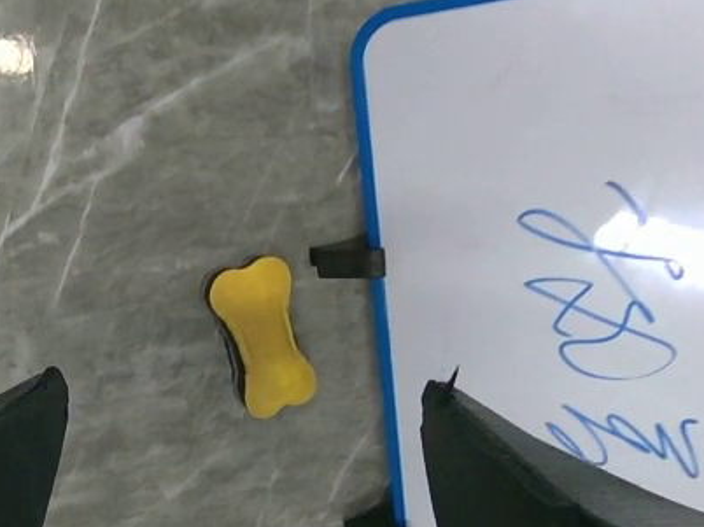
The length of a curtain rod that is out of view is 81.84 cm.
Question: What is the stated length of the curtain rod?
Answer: The curtain rod is stated to be 81.84 cm long.

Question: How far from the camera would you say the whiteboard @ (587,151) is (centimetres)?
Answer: 29.2

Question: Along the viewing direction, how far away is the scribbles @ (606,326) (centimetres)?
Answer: 30.4

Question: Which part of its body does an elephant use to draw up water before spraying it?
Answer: Its trunk

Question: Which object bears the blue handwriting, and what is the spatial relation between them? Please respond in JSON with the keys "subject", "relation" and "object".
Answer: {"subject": "blue handwriting", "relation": "on", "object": "whiteboard"}

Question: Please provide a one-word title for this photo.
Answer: Stationery

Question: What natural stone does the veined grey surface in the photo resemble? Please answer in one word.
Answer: Marble

